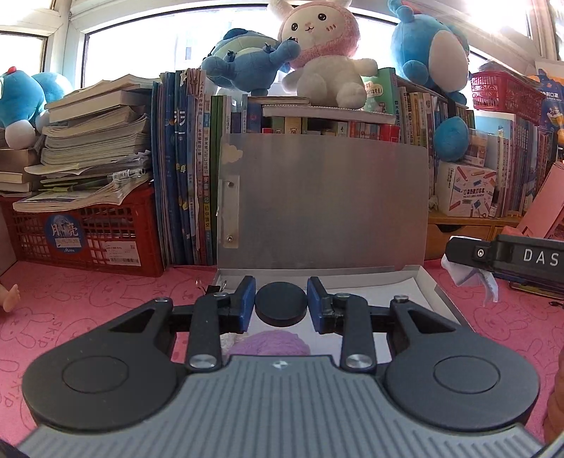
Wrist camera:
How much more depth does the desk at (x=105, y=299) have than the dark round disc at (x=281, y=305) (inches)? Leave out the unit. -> 6.7
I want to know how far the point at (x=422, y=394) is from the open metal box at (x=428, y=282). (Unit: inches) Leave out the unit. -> 13.5
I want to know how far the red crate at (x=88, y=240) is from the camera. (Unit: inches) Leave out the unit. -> 13.7
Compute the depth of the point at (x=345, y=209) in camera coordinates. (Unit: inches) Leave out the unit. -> 14.7
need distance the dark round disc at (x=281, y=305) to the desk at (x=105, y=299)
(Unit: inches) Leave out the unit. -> 12.1
